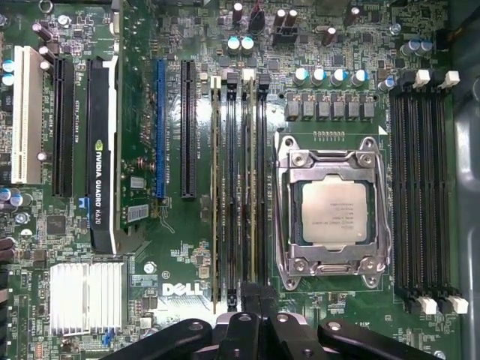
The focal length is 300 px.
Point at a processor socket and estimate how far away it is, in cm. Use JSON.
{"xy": [334, 209], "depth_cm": 19.5}
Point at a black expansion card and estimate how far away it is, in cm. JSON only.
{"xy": [100, 150], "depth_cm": 12.8}
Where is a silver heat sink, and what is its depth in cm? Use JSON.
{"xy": [85, 296], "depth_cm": 18.3}
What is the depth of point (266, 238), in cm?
19.8
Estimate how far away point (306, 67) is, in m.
0.206
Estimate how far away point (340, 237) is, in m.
0.194
